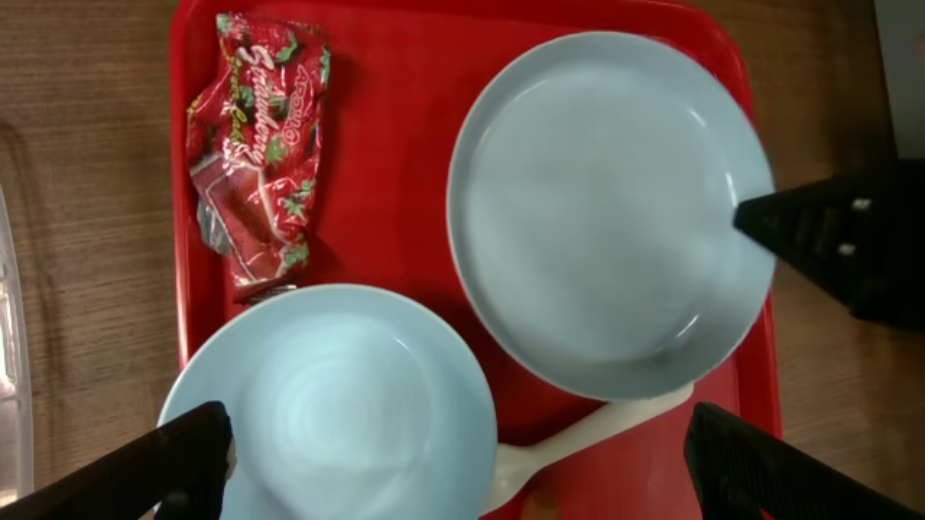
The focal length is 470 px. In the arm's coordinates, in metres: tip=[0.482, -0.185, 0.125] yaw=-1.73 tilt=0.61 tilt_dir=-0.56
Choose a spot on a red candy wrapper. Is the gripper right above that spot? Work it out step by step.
Red candy wrapper: pixel (259, 145)
Going straight down, the gripper lands at: (388, 359)
Offset right in the picture ≈ -0.058 m
Offset up in the picture ≈ 0.093 m
Picture right, in the arm's axes = (cos(yaw), sin(yaw)) = (cos(-1.73), sin(-1.73)) = (-0.159, -0.987)
Picture up, in the arm's axes = (-sin(yaw), cos(yaw)) = (0.987, -0.159)
Move = offset right × picture right + offset up × picture up = -0.058 × (-0.159, -0.987) + 0.093 × (0.987, -0.159) = (0.101, 0.042) m
Target = tip + move = (0.482, -0.185) + (0.101, 0.042) = (0.583, -0.143) m
Length of the move = √(0.101² + 0.042²) = 0.109 m
Lined up (within 0.02 m)? 0.109 ≥ 0.02, so no
